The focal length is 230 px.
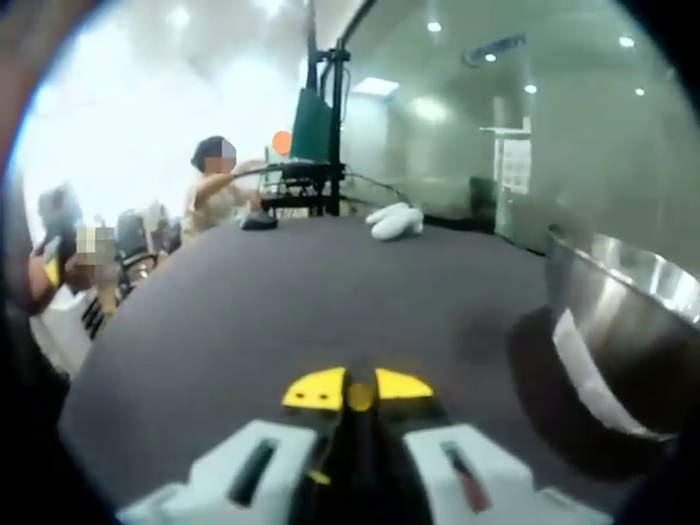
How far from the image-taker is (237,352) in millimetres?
135

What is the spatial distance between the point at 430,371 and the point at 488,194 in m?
0.576

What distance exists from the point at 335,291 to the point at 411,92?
36.63 inches

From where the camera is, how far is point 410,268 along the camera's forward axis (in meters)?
0.288

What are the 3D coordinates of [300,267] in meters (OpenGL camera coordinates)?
(-0.078, -0.003, -0.285)

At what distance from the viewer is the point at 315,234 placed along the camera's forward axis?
0.448m

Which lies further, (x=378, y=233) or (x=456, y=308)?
(x=378, y=233)

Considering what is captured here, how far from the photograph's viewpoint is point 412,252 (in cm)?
35.2

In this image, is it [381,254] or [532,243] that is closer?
[381,254]

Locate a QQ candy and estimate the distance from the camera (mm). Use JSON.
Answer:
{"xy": [359, 397], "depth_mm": 103}

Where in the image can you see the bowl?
(623, 317)

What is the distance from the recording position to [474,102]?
48.1 cm

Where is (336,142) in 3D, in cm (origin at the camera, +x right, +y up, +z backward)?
(-9.4, 45.5, -76.5)

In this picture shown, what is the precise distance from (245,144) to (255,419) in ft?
14.488

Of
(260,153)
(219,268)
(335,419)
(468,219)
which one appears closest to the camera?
(335,419)

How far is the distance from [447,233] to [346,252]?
269 mm

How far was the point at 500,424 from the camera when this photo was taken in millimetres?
82

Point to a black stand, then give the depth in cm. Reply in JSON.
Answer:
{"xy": [336, 131], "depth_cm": 74.7}

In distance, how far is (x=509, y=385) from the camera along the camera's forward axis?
106mm

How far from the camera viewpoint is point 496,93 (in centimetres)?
39.8
